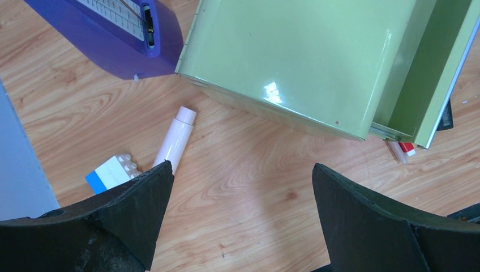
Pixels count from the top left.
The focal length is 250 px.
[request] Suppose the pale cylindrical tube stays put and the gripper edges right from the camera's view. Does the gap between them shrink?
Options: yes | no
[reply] no
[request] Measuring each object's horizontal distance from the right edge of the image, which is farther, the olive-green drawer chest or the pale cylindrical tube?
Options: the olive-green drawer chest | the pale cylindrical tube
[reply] the pale cylindrical tube
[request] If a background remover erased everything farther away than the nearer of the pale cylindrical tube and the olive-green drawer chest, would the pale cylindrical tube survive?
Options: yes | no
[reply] no
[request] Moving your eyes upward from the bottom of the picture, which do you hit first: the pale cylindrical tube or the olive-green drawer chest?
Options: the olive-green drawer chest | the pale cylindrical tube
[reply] the pale cylindrical tube
